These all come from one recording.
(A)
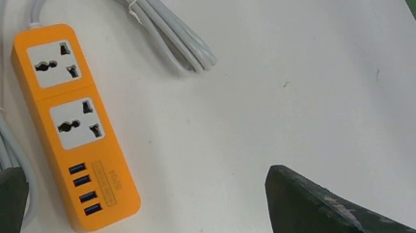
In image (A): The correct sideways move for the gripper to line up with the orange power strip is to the left.
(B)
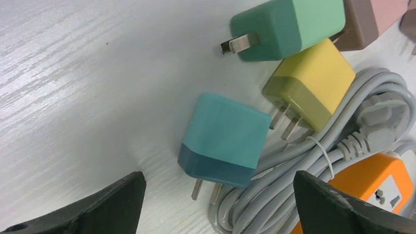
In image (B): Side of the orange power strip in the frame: right.
